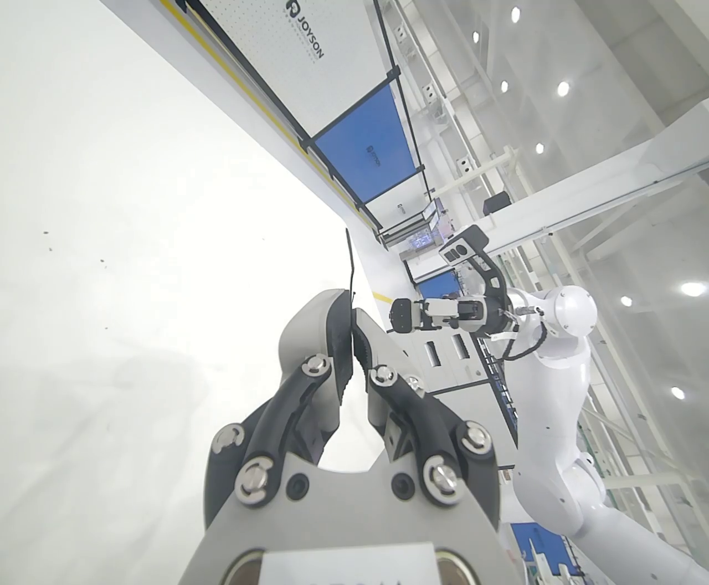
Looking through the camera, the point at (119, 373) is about 6.4 inches away.
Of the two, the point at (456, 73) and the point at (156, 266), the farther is the point at (456, 73).
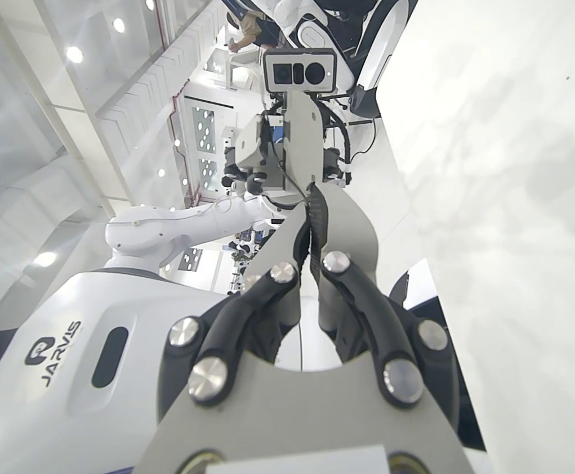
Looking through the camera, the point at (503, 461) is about 7.3 inches away.
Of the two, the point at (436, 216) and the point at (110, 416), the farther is the point at (110, 416).
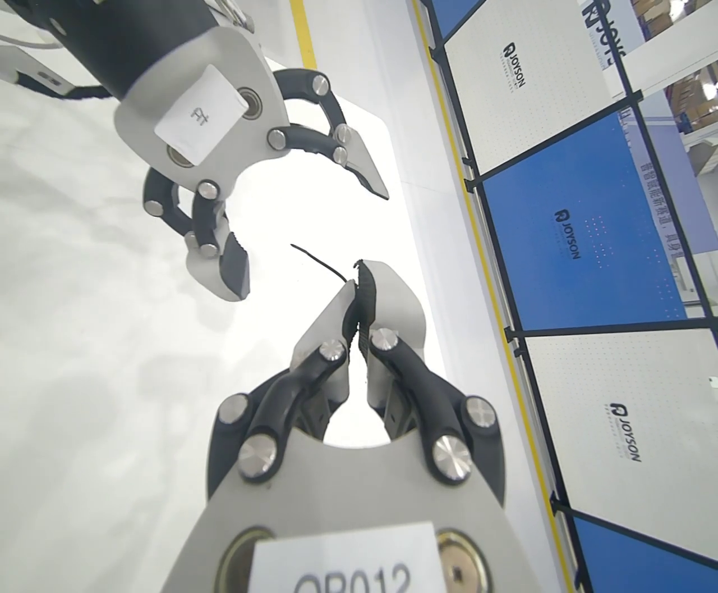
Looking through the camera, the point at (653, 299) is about 61.2 inches away.
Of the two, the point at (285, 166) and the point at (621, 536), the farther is the point at (621, 536).
